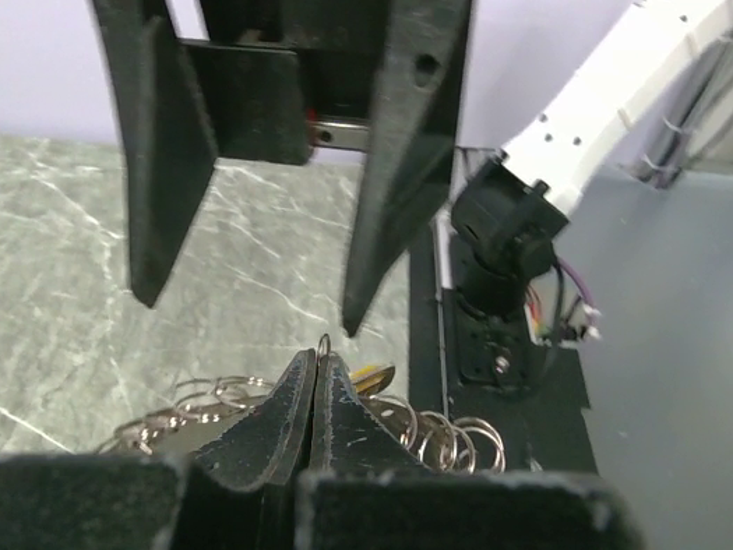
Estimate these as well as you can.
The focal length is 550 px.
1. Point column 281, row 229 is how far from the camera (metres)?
0.618
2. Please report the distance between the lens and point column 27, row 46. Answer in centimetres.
68.3
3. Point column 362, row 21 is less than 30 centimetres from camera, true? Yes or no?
yes
